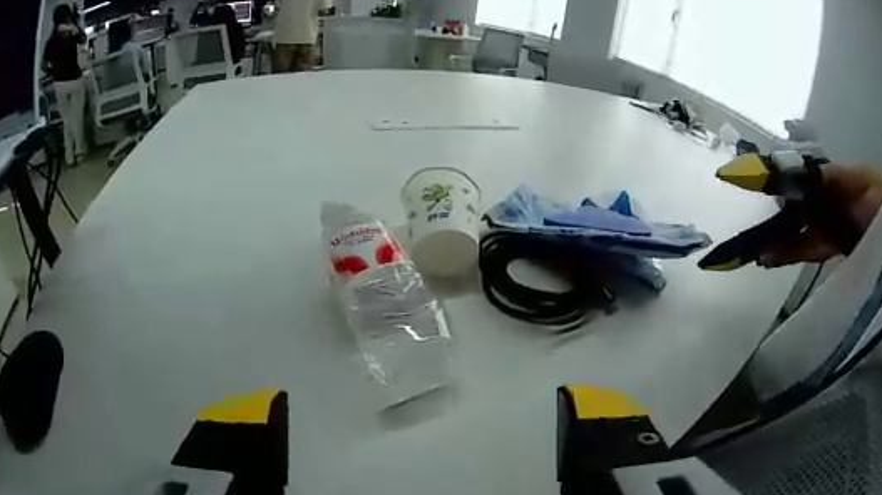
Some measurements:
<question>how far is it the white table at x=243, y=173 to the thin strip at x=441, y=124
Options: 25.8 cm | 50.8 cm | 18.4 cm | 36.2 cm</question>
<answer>36.2 cm</answer>
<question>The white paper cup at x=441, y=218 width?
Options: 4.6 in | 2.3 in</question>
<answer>2.3 in</answer>
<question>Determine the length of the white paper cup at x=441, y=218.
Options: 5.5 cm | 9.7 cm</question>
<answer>9.7 cm</answer>
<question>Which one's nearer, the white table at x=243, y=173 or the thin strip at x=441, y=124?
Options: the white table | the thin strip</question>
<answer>the white table</answer>
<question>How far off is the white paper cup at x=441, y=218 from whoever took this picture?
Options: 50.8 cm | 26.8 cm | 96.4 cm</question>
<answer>26.8 cm</answer>
